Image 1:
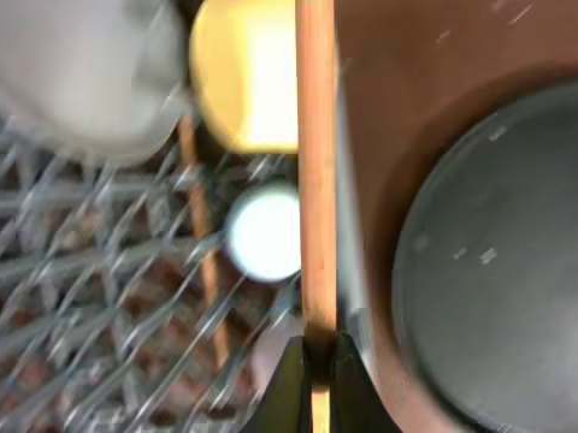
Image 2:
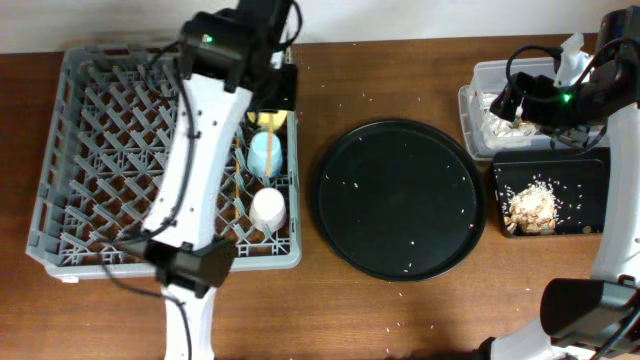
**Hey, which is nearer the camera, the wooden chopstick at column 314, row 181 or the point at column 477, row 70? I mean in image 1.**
wooden chopstick at column 314, row 181

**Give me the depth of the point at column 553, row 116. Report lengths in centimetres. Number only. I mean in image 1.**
33.2

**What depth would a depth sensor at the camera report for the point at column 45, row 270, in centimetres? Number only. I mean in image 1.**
37.0

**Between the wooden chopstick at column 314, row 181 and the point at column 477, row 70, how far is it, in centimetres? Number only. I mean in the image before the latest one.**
32.8

